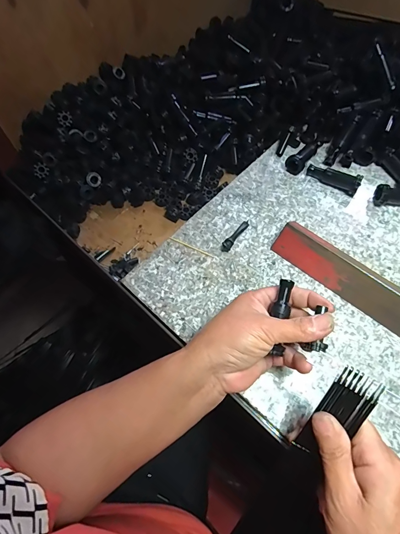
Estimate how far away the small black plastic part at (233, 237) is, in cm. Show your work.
Edges: (246, 221), (222, 252)
True size ≈ 4.6 cm
Size in pixels = √((246 − 222)² + (252 − 221)²) = 39 px
Focal length ≈ 330 px
Depth = focal length × true size / size in pixels = 330 × 4.6 / 39 = 38.9 cm
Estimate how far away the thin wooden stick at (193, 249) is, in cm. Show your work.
Edges: (169, 238), (216, 258)
True size ≈ 6.0 cm
Size in pixels = √((216 − 169)² + (258 − 238)²) = 51 px
Depth = focal length × true size / size in pixels = 330 × 6.0 / 51 = 38.8 cm
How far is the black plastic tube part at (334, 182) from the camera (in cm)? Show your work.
Edges: (305, 173), (359, 186)
True size ≈ 6.9 cm
Size in pixels = √((359 − 305)² + (186 − 173)²) = 56 px
Depth = focal length × true size / size in pixels = 330 × 6.9 / 56 = 40.7 cm
